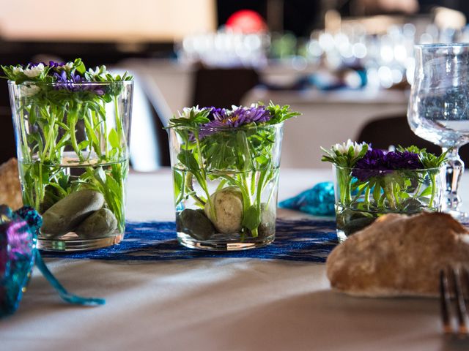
Question: How far does the camera sit from the glass rim at (69, 82) (inches)?
Answer: 31.1

Question: Could you estimate how far the flower arrangement in glass at (227, 175) is from the camera (inches)?
Answer: 31.6

Question: In this picture, how far from the camera is the spot at pixel (379, 191) (inches)?
Answer: 31.7

